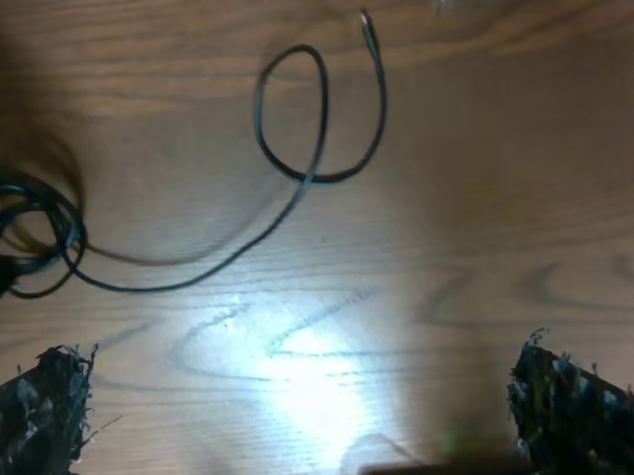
How far from the camera would you say the surface at [73, 252] is in mm? Number only. Answer: 367
Say the depth of the surface at [243, 443]. [mm] Number only. Answer: 418
Determine whether the surface at [175, 309] is positioned at a distance of less than 200 millimeters from the camera. (Y/N) Answer: N.
Can you measure the surface at [140, 191] to the surface at [123, 50] in mm? Number only. Answer: 114
What is the depth value of the surface at [478, 234] in mm? Number only. Answer: 377
What's the straight distance from the surface at [243, 443] over to the surface at [260, 236] in mm? Number only. Answer: 211
what is distance of the surface at [260, 236] to the camera
[mm] Number only. Answer: 371
how about the surface at [123, 50], is it farther than 160 millimeters from the camera
(Y/N) Answer: Y.
